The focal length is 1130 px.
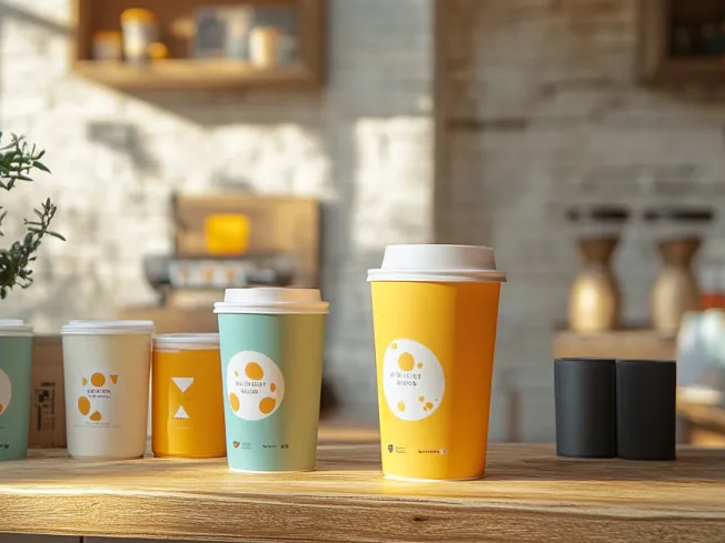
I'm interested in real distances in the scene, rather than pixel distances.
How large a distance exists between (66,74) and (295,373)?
316cm

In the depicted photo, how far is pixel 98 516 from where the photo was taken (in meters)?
0.93

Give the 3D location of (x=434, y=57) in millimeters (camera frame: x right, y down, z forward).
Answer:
(244, -733, 3869)

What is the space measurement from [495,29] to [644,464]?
3.80 m

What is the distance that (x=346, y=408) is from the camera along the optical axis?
383 cm

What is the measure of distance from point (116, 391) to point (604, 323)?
3.32m

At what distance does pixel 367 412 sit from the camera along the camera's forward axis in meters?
3.82

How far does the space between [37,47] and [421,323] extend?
3.29 m

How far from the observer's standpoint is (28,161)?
3.78ft

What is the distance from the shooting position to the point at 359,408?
3.84 metres

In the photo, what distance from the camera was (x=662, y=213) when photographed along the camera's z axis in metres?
4.58

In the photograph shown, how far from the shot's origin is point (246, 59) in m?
3.70

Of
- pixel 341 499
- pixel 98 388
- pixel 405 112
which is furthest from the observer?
pixel 405 112

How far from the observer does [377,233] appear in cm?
386

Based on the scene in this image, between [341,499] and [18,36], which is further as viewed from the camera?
[18,36]

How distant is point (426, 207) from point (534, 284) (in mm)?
1028

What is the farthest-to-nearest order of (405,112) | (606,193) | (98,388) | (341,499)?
(606,193), (405,112), (98,388), (341,499)

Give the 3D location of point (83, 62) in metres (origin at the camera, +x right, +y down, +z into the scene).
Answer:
(-0.93, -0.70, 3.73)

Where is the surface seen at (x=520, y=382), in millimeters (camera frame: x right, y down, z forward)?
(650, 458, 4721)

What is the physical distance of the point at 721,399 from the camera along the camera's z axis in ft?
10.7

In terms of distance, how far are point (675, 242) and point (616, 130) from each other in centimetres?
68

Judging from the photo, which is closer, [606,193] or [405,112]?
[405,112]

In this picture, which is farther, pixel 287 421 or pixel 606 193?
pixel 606 193
